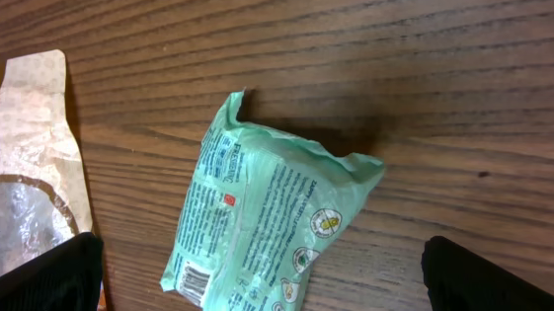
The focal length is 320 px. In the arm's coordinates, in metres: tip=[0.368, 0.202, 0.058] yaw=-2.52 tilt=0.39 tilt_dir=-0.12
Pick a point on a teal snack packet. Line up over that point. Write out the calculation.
Teal snack packet: at (277, 195)
Going straight down, the gripper lands at: (292, 213)
Offset right in the image ≈ -0.007 m
Offset up in the image ≈ 0.006 m
Image right, in the arm's axes = (cos(yaw), sin(yaw)) = (cos(-2.52), sin(-2.52)) = (-0.813, -0.582)
Image up, in the arm's axes = (-sin(yaw), cos(yaw)) = (0.582, -0.813)
Move = offset right × image right + offset up × image up = -0.007 × (-0.813, -0.582) + 0.006 × (0.582, -0.813) = (0.009, -0.001) m
Target = tip + move = (0.368, 0.202) + (0.009, -0.001) = (0.377, 0.201) m
Distance to move = √(0.009² + (-0.001)²) = 0.009 m
Lined up before the move (within 0.02 m)? 0.009 < 0.02, so yes
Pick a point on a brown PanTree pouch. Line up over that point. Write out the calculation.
Brown PanTree pouch: at (22, 190)
Going straight down, the gripper lands at: (292, 213)
Offset right in the image ≈ -0.175 m
Offset up in the image ≈ -0.017 m, ignoring height (the point only appears above the landing spot because of the viewpoint)
Image right, in the arm's axes = (cos(yaw), sin(yaw)) = (cos(-2.52), sin(-2.52)) = (-0.813, -0.582)
Image up, in the arm's axes = (-sin(yaw), cos(yaw)) = (0.582, -0.813)
Move = offset right × image right + offset up × image up = -0.175 × (-0.813, -0.582) + (-0.017) × (0.582, -0.813) = (0.132, 0.116) m
Target = tip + move = (0.368, 0.202) + (0.132, 0.116) = (0.500, 0.318) m
Distance to move = √(0.132² + 0.116²) = 0.176 m
Lined up before the move (within 0.02 m)? 0.176 ≥ 0.02, so no
